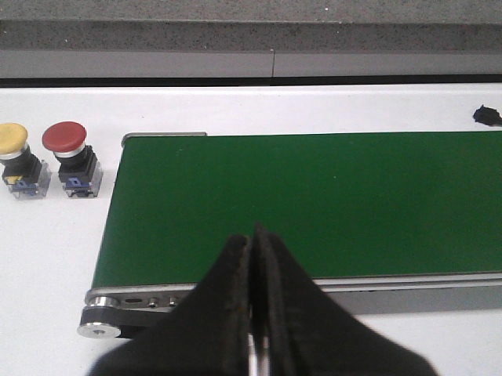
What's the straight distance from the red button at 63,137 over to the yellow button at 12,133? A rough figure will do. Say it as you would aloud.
Five centimetres
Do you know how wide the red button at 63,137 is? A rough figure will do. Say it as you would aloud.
Four centimetres
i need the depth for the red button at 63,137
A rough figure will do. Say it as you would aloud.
Thirty-five centimetres
